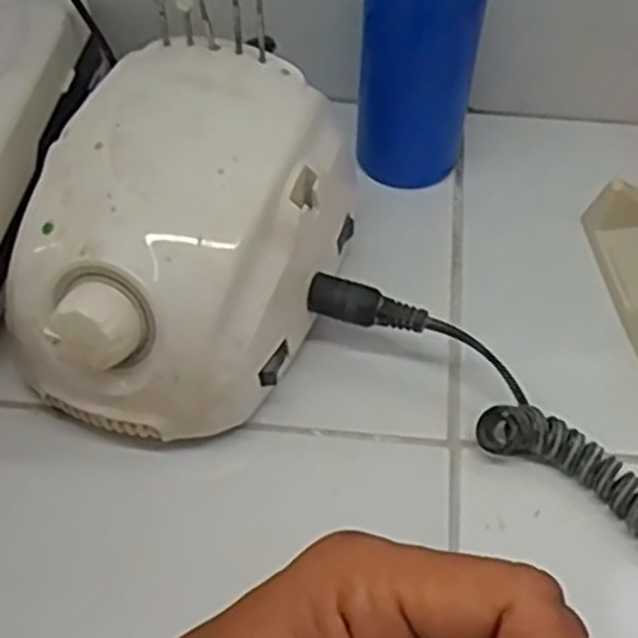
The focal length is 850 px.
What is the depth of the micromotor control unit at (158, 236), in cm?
31.9
